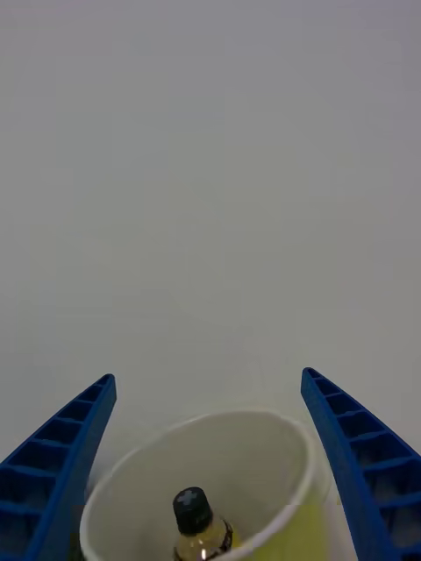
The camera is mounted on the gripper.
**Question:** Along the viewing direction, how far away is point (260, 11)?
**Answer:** about 382mm

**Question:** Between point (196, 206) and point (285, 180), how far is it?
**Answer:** about 102mm

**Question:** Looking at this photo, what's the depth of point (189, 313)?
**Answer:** about 386mm

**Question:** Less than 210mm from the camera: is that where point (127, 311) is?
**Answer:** no

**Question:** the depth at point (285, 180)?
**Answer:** about 377mm

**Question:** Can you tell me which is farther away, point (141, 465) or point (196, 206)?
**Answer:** point (196, 206)

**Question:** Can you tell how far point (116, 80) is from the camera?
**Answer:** about 392mm

